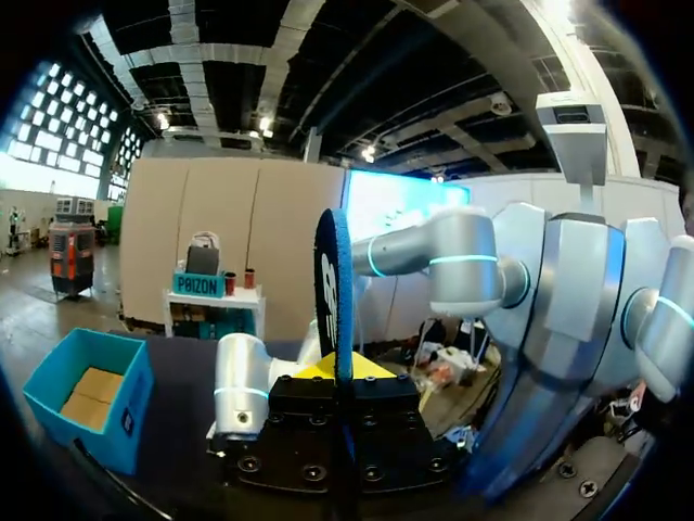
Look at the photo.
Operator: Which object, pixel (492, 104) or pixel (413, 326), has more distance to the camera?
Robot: pixel (492, 104)
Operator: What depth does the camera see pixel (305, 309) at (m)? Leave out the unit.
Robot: 2.12
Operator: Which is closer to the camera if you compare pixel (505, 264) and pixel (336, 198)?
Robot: pixel (505, 264)
